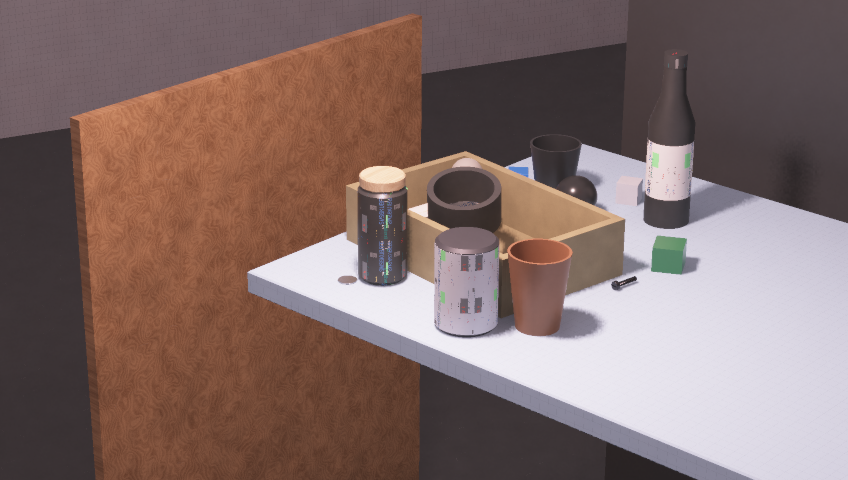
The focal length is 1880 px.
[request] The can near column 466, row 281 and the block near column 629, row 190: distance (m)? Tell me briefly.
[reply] Estimated: 0.47 metres.
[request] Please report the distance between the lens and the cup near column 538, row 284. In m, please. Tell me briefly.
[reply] Approximately 2.13 metres.
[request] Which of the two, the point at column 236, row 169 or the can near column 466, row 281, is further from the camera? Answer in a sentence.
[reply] I'd go with the point at column 236, row 169.
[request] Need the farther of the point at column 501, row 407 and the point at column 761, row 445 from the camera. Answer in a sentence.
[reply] I'd go with the point at column 501, row 407.
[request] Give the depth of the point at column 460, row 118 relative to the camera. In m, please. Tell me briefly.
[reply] About 5.66 metres.
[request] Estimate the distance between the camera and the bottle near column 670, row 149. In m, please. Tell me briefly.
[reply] Around 2.42 metres.
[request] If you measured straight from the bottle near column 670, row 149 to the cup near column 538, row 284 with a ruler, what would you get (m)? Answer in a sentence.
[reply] I'd say 0.38 metres.
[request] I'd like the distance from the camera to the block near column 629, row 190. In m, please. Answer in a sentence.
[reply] It's roughly 2.53 metres from the lens.
